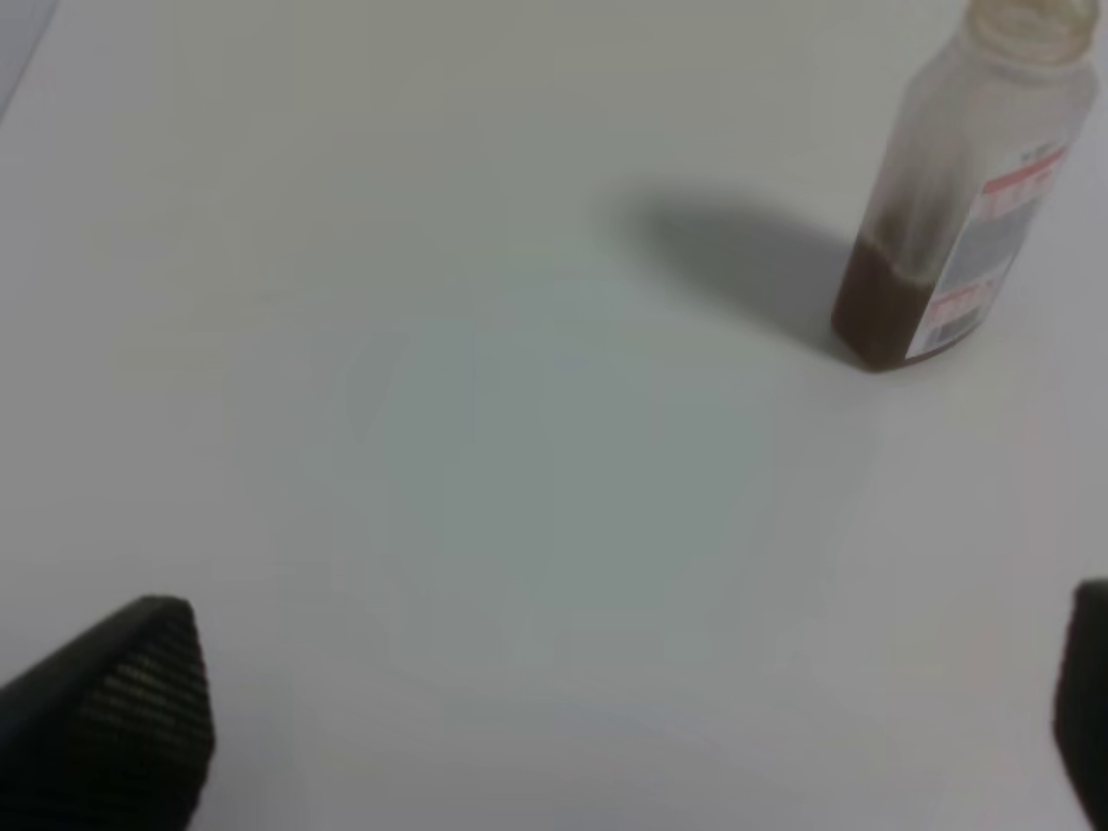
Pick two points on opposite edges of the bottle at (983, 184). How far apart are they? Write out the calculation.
Physical size ≈ 5.7 cm
Edge pixels: (890, 137), (1035, 210)
Size in the image = √((1035 - 890)² + (210 - 137)²) = 162 px
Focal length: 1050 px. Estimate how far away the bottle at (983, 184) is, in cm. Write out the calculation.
Distance = focal length × physical size / size in the image = 1050 × 5.7 / 162 = 36.9 cm
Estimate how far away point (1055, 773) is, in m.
0.32
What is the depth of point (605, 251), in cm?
45.7
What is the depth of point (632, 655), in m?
0.34
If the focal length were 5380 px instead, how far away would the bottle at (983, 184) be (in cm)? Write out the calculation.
Distance = focal length × physical size / size in the image = 5380 × 5.7 / 162 = 189.3 cm
